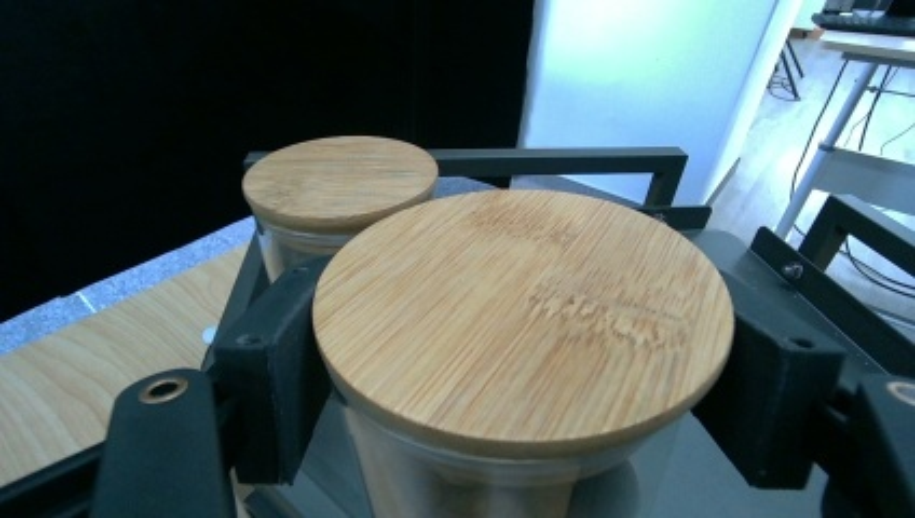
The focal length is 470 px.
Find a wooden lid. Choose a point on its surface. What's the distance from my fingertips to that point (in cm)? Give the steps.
Where the fingertips would meet: pixel (493, 288), depth ≈ 11.2 cm
Wooden lid: pixel (525, 316), depth ≈ 7.0 cm
Ahead = object depth − fingertip depth = 7.0 − 11.2 = -4.2 cm
Right of the fingertips ≈ 0.1 cm
Down from the fingertips ≈ 0.2 cm
Total distance = √(ahead² + right² + down²) = √((-4.2)² + 0.1² + 0.2²) = 4.2 cm
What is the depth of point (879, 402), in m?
0.06
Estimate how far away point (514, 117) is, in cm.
137.0
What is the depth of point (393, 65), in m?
1.26
